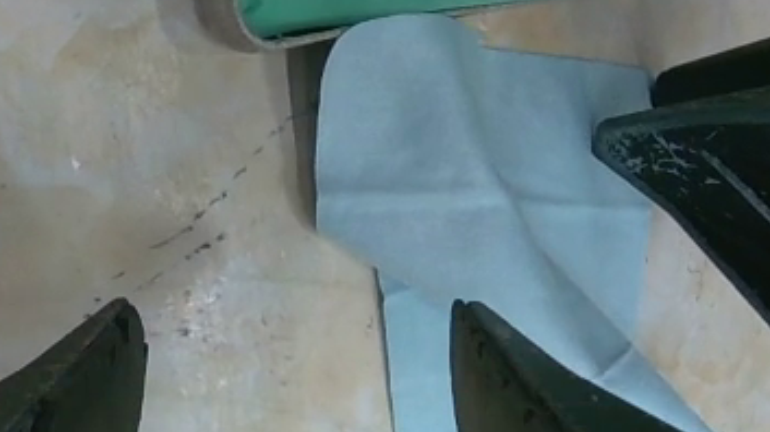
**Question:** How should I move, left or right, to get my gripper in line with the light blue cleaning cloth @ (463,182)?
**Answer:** Right

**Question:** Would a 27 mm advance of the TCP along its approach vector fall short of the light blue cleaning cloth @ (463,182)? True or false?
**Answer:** True

